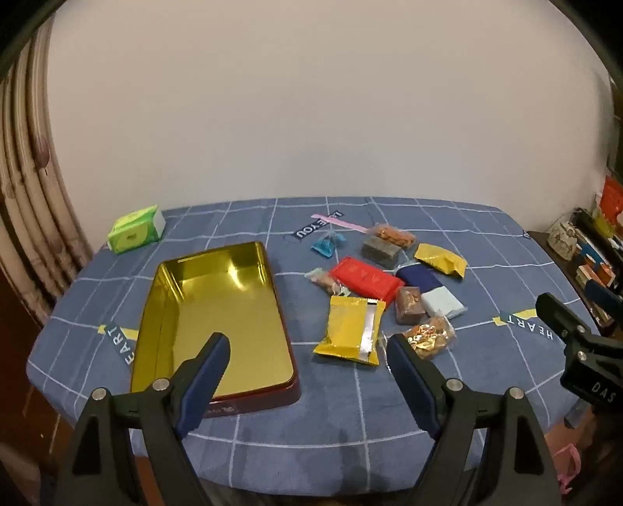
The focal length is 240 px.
Point [196, 116] is at a depth of 46 centimetres.
Point [236, 309] and point [208, 270] sit about 9 centimetres from each other.
The camera is separated from point [385, 180] by 57 centimetres.
